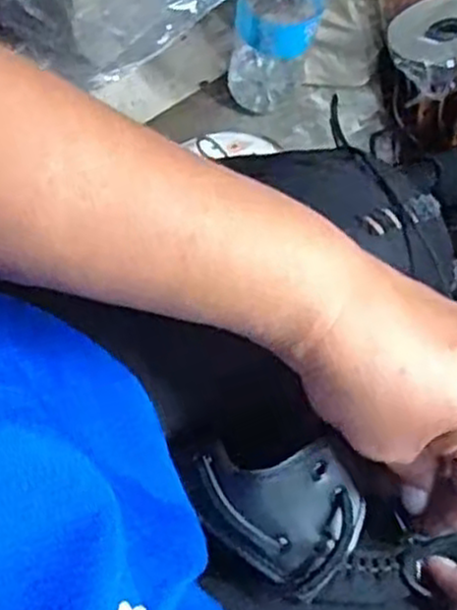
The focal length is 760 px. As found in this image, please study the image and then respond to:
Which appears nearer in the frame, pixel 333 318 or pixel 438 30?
pixel 333 318

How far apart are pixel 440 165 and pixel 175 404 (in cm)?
50.2

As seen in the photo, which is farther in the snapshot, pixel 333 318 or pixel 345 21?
pixel 345 21

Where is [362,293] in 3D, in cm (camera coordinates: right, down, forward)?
(4.7, -0.4, 27.2)

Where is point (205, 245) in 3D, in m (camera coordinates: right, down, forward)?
(-0.008, -0.020, 0.250)

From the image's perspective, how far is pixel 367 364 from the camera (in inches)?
10.61

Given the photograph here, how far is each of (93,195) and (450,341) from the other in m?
0.137

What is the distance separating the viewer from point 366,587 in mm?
323

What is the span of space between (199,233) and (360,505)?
148 millimetres

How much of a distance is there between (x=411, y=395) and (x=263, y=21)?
467mm

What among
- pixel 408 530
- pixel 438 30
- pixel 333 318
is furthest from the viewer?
pixel 438 30

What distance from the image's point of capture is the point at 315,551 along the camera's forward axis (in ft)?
1.043

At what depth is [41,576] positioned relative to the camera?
0.169 m

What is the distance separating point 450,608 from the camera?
0.323 m

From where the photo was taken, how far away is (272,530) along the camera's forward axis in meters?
0.313

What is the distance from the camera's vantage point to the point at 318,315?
263mm

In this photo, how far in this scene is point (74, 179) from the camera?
0.766 feet

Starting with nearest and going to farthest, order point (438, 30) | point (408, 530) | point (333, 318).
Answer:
point (333, 318), point (408, 530), point (438, 30)

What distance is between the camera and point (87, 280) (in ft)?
0.850

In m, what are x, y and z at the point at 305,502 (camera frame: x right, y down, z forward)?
(0.031, 0.080, 0.314)

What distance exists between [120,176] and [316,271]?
0.249 ft
